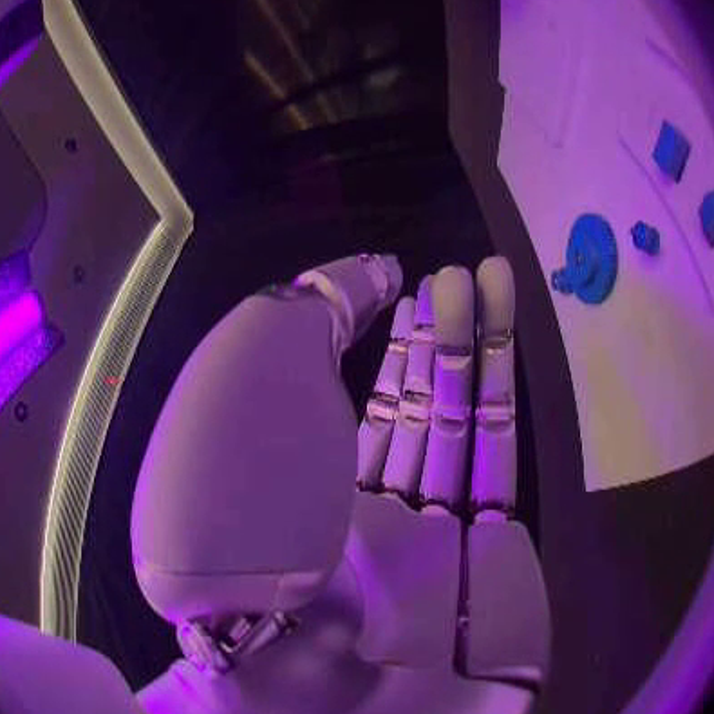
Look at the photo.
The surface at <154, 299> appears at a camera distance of 100.8 centimeters.
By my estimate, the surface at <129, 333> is 89.5 centimeters from the camera.
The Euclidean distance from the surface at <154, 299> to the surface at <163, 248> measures 24.1 centimeters.
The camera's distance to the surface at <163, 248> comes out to 104.0 centimeters.
